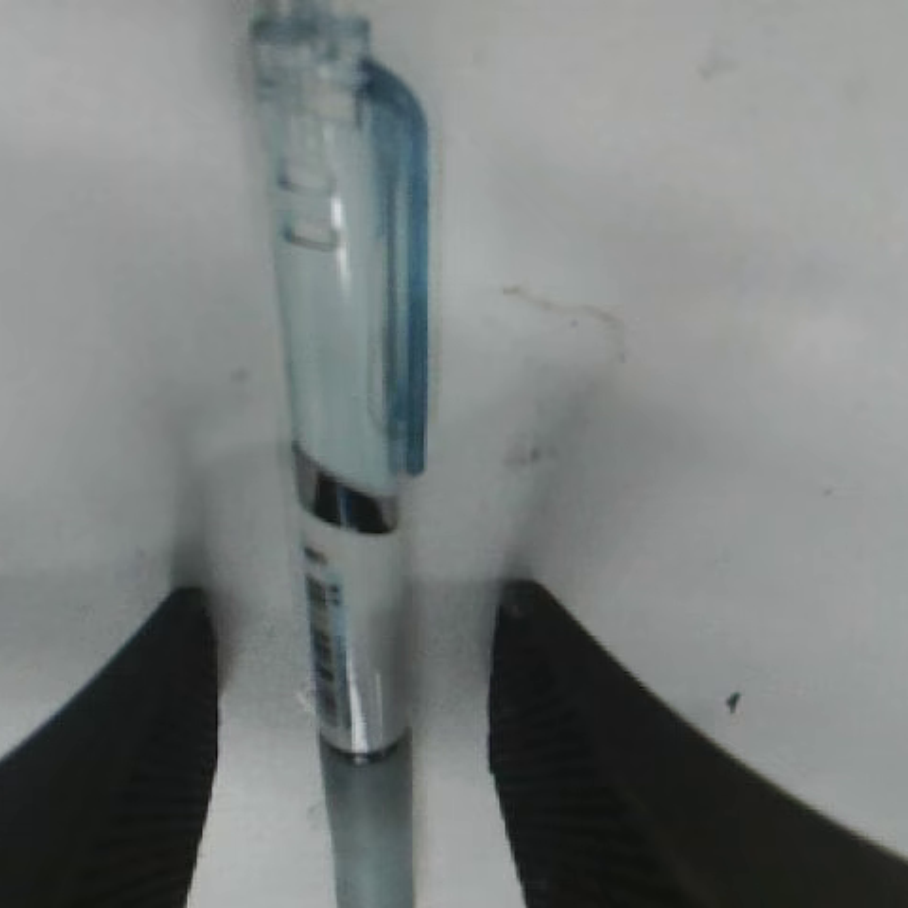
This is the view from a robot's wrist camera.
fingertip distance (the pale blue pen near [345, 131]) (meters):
0.063
